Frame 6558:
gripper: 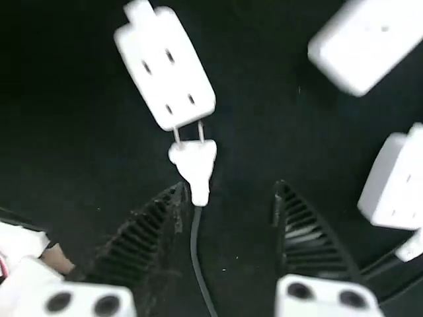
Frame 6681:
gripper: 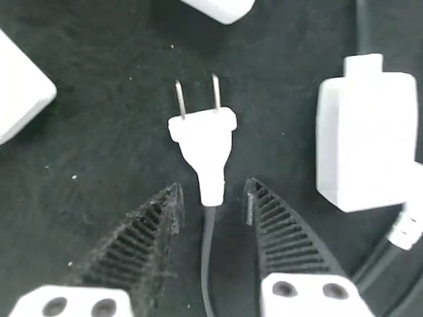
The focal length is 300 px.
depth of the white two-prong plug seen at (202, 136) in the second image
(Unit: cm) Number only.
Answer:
10.8
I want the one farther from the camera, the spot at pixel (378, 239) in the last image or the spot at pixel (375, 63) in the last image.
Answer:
spot at pixel (378, 239) in the last image
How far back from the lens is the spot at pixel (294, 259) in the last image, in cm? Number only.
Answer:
8.8
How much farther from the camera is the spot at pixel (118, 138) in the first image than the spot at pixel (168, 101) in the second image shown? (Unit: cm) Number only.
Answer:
5.6
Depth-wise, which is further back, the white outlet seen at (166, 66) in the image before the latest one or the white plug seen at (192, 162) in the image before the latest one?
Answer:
white plug
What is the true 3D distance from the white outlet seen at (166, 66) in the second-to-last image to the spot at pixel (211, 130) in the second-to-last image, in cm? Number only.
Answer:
4.5
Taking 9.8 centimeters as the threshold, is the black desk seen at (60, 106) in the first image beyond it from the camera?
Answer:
Yes.
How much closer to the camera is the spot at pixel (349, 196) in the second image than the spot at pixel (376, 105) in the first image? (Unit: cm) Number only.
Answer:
4.3
